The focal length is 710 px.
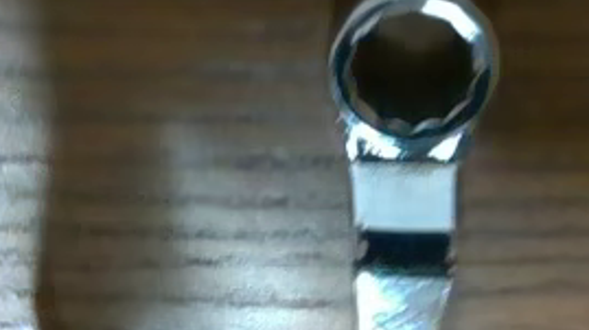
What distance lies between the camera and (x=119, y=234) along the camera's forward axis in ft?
0.316

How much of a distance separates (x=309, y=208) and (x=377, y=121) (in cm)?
1.9

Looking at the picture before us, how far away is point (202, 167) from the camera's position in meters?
0.091

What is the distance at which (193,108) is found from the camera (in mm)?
87

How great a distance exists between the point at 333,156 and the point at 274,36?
1.7cm

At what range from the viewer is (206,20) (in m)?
0.083

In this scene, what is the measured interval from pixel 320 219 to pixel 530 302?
32 millimetres

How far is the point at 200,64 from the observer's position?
0.085m

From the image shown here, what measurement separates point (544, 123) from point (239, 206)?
40 millimetres

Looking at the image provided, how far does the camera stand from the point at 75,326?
10.3cm

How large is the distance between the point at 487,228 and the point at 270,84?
0.113 ft

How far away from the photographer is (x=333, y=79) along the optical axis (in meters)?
0.076

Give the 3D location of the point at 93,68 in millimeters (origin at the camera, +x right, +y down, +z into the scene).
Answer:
(-23, -11, 86)

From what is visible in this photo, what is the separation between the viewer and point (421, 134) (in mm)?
78

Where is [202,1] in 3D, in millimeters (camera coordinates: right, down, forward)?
(-10, -19, 82)

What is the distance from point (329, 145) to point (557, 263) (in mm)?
36

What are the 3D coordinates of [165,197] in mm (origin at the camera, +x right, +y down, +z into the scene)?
(-16, 4, 93)

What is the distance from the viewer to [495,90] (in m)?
0.084
